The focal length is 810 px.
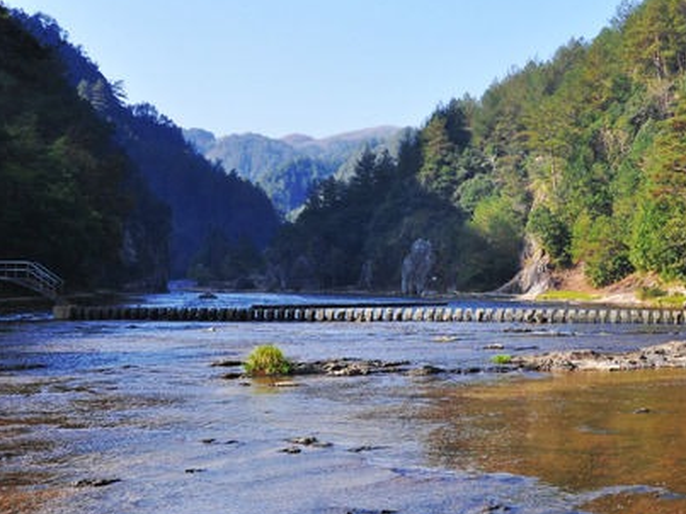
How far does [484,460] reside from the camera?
33.2ft

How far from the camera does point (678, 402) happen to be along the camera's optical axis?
14907mm

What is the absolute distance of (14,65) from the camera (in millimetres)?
61575

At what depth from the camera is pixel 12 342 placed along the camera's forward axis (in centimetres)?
3170

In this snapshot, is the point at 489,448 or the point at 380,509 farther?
the point at 489,448

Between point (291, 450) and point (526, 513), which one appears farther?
point (291, 450)

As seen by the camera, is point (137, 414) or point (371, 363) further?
point (371, 363)

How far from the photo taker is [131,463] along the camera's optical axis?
10.1 m

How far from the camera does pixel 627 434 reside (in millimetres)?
11614

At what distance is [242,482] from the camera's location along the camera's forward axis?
29.6ft

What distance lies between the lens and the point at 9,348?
2939 centimetres

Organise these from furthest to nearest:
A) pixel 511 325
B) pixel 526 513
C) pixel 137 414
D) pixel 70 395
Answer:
pixel 511 325 > pixel 70 395 > pixel 137 414 > pixel 526 513

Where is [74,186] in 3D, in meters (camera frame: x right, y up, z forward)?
(-23.56, 6.13, 72.78)

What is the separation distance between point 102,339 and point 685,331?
87.1ft

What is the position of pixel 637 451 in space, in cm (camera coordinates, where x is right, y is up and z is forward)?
(384, -254, 1035)

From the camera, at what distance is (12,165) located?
6253 centimetres

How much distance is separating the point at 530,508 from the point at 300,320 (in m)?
42.2

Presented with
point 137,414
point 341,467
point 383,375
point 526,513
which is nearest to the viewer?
point 526,513

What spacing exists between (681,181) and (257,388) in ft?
217

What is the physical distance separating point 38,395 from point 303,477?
9838 mm

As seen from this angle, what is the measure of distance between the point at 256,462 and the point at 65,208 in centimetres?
6339

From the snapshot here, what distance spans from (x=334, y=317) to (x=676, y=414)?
38091mm

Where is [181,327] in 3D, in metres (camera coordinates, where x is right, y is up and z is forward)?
(-8.58, -3.79, 43.46)
